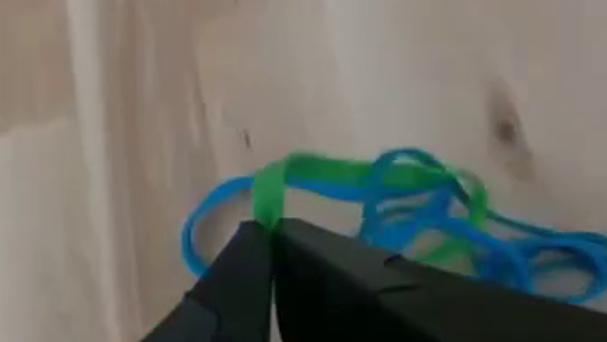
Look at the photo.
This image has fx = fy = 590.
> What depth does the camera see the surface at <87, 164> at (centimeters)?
Its depth is about 18.7 cm.
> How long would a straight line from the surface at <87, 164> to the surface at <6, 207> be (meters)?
About 0.034 m apart.
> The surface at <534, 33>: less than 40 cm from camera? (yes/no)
yes
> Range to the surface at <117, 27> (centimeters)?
It's about 19.2 cm away.
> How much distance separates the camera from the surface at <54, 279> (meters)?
The depth is 0.183 m.
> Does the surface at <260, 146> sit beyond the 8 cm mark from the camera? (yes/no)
yes
